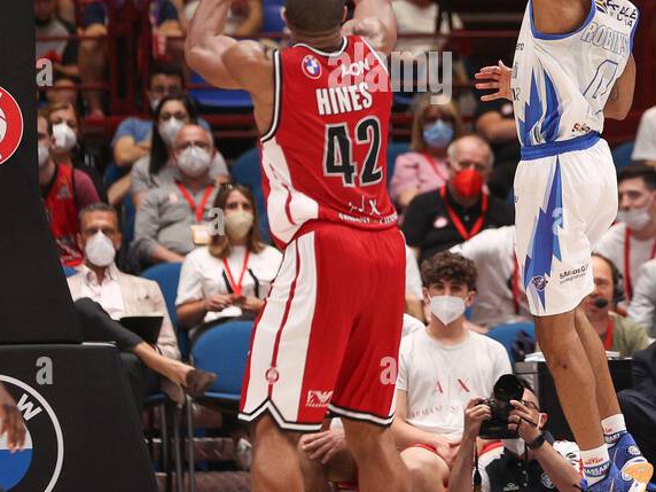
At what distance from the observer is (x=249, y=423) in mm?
9399

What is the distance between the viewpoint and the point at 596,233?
328 inches

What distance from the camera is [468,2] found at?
14.2m

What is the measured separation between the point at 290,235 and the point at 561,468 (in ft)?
5.06

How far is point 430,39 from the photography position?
12813 mm

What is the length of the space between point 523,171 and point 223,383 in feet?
7.72

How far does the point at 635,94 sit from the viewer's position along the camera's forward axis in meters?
12.9

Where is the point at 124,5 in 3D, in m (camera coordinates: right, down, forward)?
(-1.18, -1.40, 12.40)

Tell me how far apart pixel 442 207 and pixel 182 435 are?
190 centimetres

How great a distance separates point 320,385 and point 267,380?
0.20 meters

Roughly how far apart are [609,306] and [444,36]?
8.74 ft

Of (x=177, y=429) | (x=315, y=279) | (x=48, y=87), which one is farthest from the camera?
(x=48, y=87)

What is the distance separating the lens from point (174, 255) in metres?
11.5

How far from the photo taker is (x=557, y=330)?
8.16 metres

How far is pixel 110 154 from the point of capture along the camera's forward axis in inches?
489

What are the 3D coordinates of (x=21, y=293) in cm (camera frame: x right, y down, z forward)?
(-117, 18, 819)

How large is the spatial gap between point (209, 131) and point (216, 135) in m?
1.14

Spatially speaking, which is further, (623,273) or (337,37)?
(623,273)

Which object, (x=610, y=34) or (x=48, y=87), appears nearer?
(x=610, y=34)

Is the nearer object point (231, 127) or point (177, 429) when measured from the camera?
point (177, 429)

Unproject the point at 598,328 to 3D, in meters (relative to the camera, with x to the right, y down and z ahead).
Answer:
(1.29, 0.40, 10.23)

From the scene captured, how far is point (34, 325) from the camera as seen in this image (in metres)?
8.21

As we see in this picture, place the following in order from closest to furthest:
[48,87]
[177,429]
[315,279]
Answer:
[315,279], [177,429], [48,87]
